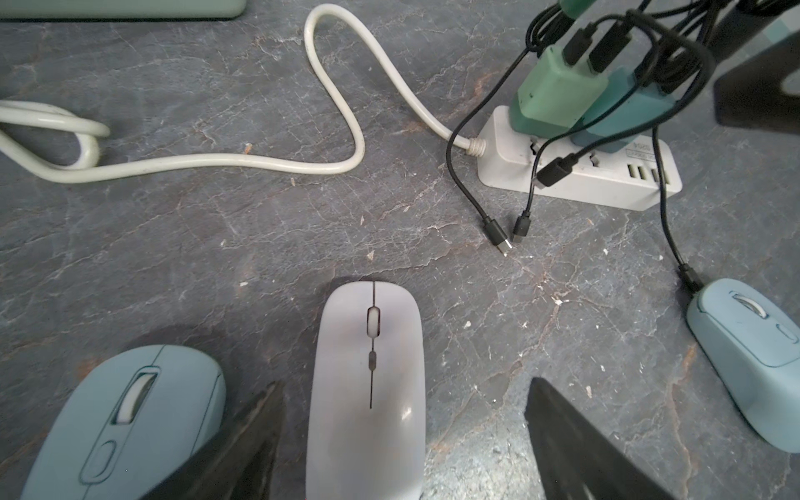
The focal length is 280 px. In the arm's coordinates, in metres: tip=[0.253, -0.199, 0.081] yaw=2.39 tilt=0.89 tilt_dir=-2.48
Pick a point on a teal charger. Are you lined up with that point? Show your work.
Teal charger: pixel (648, 103)
Spot straight below the gripper: (386, 391)
Gap right in the image ≈ 0.152 m
Gap up in the image ≈ 0.150 m
Image right, in the arm's axes = (cos(yaw), sin(yaw)) = (cos(2.39), sin(2.39)) = (-0.731, 0.683)
Image up, in the arm's axes = (-sin(yaw), cos(yaw)) = (-0.683, -0.731)
Move = gap right · image right + gap up · image up = 0.152 · (-0.731, 0.683) + 0.150 · (-0.683, -0.731) = (-0.214, -0.006) m
Target = tip + move = (0.253, -0.199) + (-0.214, -0.006) = (0.039, -0.205) m
Distance to move = √((-0.214)² + (-0.006)²) = 0.214 m
Lined up (within 0.02 m)? 0.214 ≥ 0.02, so no
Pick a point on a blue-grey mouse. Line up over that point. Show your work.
Blue-grey mouse: pixel (140, 415)
Spot straight below the gripper: (386, 391)
Gap right in the image ≈ -0.101 m
Gap up in the image ≈ -0.007 m
Image right, in the arm's axes = (cos(yaw), sin(yaw)) = (cos(2.39), sin(2.39)) = (-0.731, 0.683)
Image up, in the arm's axes = (-sin(yaw), cos(yaw)) = (-0.683, -0.731)
Move = gap right · image right + gap up · image up = -0.101 · (-0.731, 0.683) + (-0.007) · (-0.683, -0.731) = (0.079, -0.064) m
Target = tip + move = (0.253, -0.199) + (0.079, -0.064) = (0.332, -0.263) m
Distance to move = √(0.079² + (-0.064)²) = 0.102 m
Lined up before the move (within 0.02 m)? 0.102 ≥ 0.02, so no
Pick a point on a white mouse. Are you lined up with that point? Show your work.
White mouse: pixel (365, 457)
Spot straight below the gripper: (386, 391)
Gap right in the image ≈ -0.009 m
Gap up in the image ≈ -0.024 m
Image right, in the arm's axes = (cos(yaw), sin(yaw)) = (cos(2.39), sin(2.39)) = (-0.731, 0.683)
Image up, in the arm's axes = (-sin(yaw), cos(yaw)) = (-0.683, -0.731)
Move = gap right · image right + gap up · image up = -0.009 · (-0.731, 0.683) + (-0.024) · (-0.683, -0.731) = (0.023, 0.011) m
Target = tip + move = (0.253, -0.199) + (0.023, 0.011) = (0.276, -0.188) m
Distance to move = √(0.023² + 0.011²) = 0.025 m
Lined up (within 0.02 m)? 0.025 ≥ 0.02, so no
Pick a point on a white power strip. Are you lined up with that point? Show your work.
White power strip: pixel (612, 179)
Spot straight below the gripper: (386, 391)
Gap right in the image ≈ 0.164 m
Gap up in the image ≈ 0.130 m
Image right, in the arm's axes = (cos(yaw), sin(yaw)) = (cos(2.39), sin(2.39)) = (-0.731, 0.683)
Image up, in the arm's axes = (-sin(yaw), cos(yaw)) = (-0.683, -0.731)
Move = gap right · image right + gap up · image up = 0.164 · (-0.731, 0.683) + 0.130 · (-0.683, -0.731) = (-0.209, 0.017) m
Target = tip + move = (0.253, -0.199) + (-0.209, 0.017) = (0.044, -0.182) m
Distance to move = √((-0.209)² + 0.017²) = 0.210 m
Lined up (within 0.02 m)? 0.210 ≥ 0.02, so no
